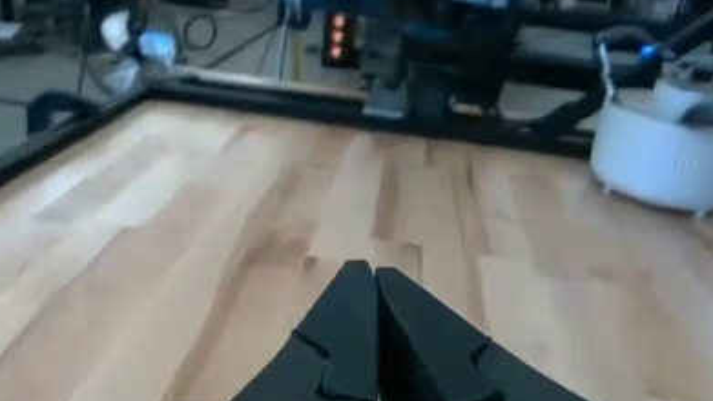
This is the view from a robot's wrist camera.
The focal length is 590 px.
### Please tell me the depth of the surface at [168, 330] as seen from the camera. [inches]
12 inches

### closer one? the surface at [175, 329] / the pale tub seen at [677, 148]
the surface at [175, 329]

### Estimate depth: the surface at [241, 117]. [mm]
603 millimetres

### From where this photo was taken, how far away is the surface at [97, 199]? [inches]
17 inches

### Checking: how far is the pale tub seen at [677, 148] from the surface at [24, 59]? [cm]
343 centimetres

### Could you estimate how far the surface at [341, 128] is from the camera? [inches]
24 inches

